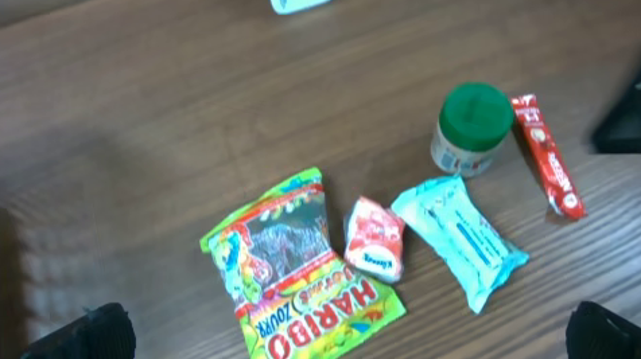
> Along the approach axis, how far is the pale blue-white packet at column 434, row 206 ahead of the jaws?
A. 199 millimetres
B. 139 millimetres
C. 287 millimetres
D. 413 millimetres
C
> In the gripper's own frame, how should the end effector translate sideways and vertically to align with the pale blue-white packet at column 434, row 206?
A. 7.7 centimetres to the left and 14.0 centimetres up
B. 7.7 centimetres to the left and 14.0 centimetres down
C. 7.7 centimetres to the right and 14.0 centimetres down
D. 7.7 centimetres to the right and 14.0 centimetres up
C
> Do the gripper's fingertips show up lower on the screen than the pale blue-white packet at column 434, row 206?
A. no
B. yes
B
